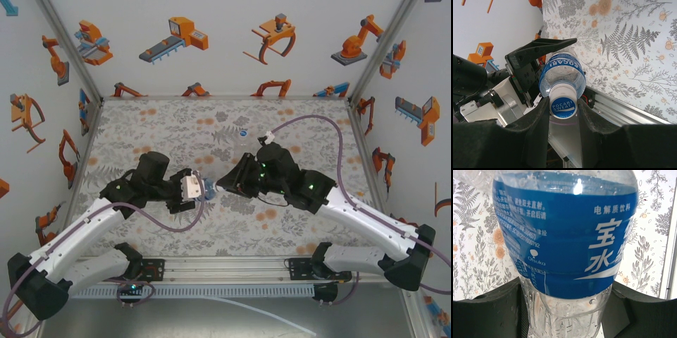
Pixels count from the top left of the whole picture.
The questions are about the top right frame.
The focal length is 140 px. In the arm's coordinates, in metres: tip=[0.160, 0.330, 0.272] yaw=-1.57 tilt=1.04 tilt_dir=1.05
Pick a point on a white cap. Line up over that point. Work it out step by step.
White cap: pixel (563, 105)
Going straight down, the gripper lands at: (669, 64)
Gap right in the image ≈ 0.011 m (as if seen from straight overhead; perspective puts the point's pixel left of the landing spot)
Gap up in the image ≈ 0.003 m
Image right, in the arm's axes = (cos(yaw), sin(yaw)) = (cos(-1.57), sin(-1.57)) = (0.001, -1.000)
Image up, in the arm's axes = (-sin(yaw), cos(yaw)) = (1.000, 0.001)
Move = gap right * image right + gap up * image up = 0.011 * (0.001, -1.000) + 0.003 * (1.000, 0.001) = (0.003, -0.011) m
Target = tip + move = (0.160, 0.330) + (0.003, -0.011) = (0.163, 0.319) m
Length of the move = sqrt(0.003^2 + (-0.011)^2) = 0.011 m
Already lined up (within 0.02 m)? 0.011 < 0.02, so yes
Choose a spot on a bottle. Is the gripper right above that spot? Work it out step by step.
Bottle: pixel (561, 68)
Going straight down, the gripper lands at: (669, 64)
Gap right in the image ≈ -0.030 m
Gap up in the image ≈ 0.026 m (as if seen from straight overhead; perspective puts the point's pixel below the landing spot)
Image right, in the arm's axes = (cos(yaw), sin(yaw)) = (cos(-1.57), sin(-1.57)) = (0.001, -1.000)
Image up, in the arm's axes = (-sin(yaw), cos(yaw)) = (1.000, 0.001)
Move = gap right * image right + gap up * image up = -0.030 * (0.001, -1.000) + 0.026 * (1.000, 0.001) = (0.026, 0.030) m
Target = tip + move = (0.160, 0.330) + (0.026, 0.030) = (0.186, 0.360) m
Length of the move = sqrt(0.026^2 + 0.030^2) = 0.040 m
Lined up (within 0.02 m)? 0.040 >= 0.02, so no
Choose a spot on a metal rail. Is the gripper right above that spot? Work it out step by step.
Metal rail: pixel (621, 107)
Going straight down, the gripper lands at: (669, 64)
Gap right in the image ≈ -0.086 m
Gap up in the image ≈ -0.152 m
Image right, in the arm's axes = (cos(yaw), sin(yaw)) = (cos(-1.57), sin(-1.57)) = (0.001, -1.000)
Image up, in the arm's axes = (-sin(yaw), cos(yaw)) = (1.000, 0.001)
Move = gap right * image right + gap up * image up = -0.086 * (0.001, -1.000) + (-0.152) * (1.000, 0.001) = (-0.152, 0.086) m
Target = tip + move = (0.160, 0.330) + (-0.152, 0.086) = (0.008, 0.416) m
Length of the move = sqrt((-0.152)^2 + 0.086^2) = 0.175 m
Lined up (within 0.02 m)? 0.175 >= 0.02, so no
